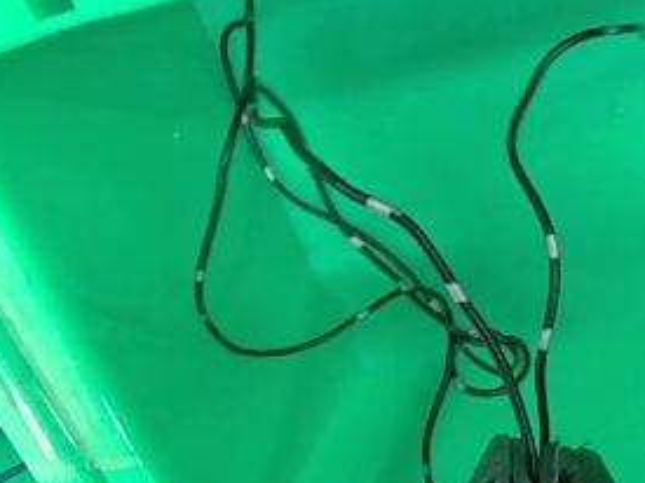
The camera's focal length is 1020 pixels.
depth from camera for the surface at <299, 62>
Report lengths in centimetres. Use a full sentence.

The camera is separated from the surface at <299, 62> by 22.1 centimetres.

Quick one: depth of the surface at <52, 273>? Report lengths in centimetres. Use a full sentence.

Measured from the camera, the surface at <52, 273> is 17.0 centimetres away.

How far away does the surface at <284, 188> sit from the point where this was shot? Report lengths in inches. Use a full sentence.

The surface at <284, 188> has a depth from the camera of 9.2 inches.

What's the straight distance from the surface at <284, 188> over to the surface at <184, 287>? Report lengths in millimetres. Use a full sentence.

The distance of the surface at <284, 188> from the surface at <184, 287> is about 43 millimetres.

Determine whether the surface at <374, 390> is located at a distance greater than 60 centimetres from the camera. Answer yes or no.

no

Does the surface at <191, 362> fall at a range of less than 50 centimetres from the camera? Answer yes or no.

yes

